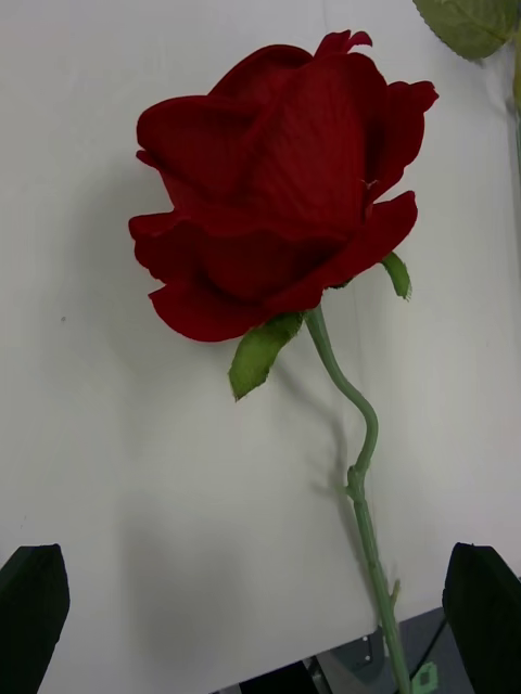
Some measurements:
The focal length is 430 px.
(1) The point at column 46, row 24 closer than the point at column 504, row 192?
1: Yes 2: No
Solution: 1: Yes
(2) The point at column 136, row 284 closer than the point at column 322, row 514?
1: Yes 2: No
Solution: 1: Yes
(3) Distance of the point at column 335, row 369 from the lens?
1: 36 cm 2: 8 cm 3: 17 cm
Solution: 3: 17 cm
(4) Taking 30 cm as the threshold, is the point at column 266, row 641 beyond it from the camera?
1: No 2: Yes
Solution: 1: No
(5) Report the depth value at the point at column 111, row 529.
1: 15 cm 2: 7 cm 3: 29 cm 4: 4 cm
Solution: 1: 15 cm
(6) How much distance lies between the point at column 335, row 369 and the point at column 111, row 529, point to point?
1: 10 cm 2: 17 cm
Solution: 1: 10 cm
